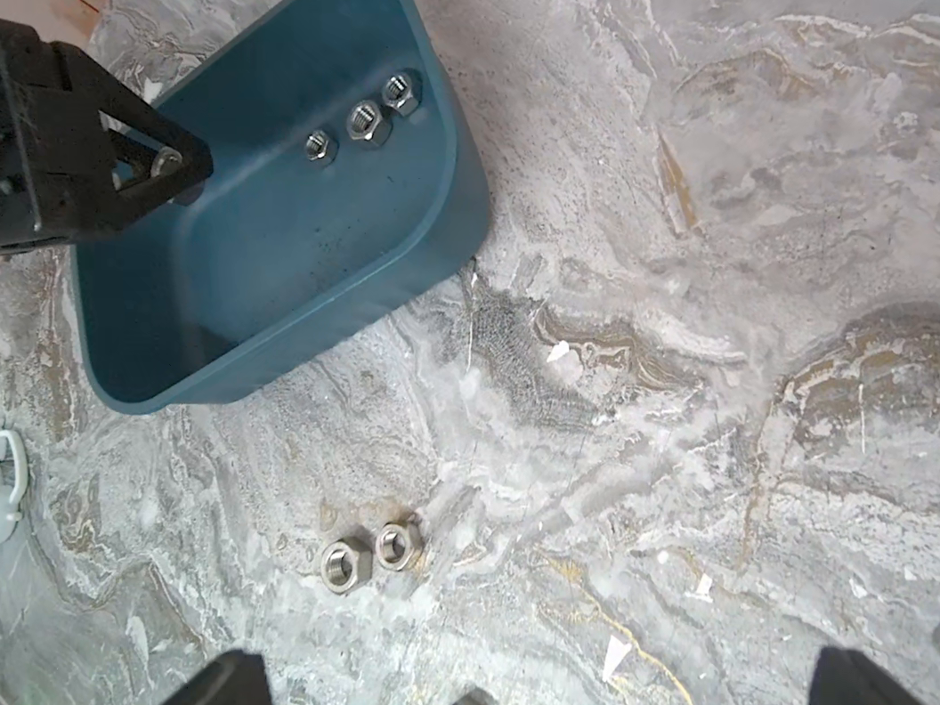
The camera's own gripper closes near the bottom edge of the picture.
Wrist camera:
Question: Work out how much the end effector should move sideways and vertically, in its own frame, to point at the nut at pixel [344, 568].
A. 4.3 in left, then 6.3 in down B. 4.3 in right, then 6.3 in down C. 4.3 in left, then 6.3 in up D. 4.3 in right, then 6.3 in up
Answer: A.

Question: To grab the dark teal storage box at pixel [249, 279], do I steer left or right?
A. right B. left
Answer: B.

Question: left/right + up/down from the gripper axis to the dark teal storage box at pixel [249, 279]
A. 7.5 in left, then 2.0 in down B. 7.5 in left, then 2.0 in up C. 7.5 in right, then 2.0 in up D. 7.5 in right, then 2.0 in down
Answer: A.

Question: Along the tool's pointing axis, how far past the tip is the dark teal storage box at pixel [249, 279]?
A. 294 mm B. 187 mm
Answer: A.

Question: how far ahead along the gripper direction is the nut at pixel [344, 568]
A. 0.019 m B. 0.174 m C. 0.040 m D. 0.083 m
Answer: B.

